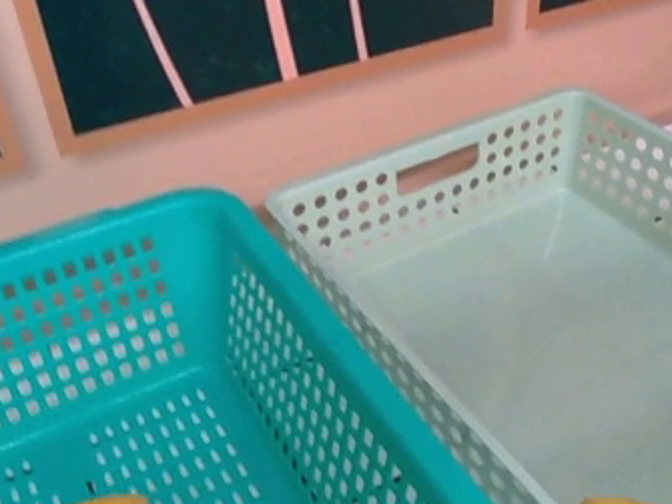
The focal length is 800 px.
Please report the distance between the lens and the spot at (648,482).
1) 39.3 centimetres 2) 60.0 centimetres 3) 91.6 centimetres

1

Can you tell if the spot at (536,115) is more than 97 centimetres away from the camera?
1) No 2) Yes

1

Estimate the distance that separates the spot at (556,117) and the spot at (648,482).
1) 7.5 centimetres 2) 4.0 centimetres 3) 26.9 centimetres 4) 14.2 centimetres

3

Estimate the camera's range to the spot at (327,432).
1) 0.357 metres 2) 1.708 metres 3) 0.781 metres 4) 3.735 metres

1

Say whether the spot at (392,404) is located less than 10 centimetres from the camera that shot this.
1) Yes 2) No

2

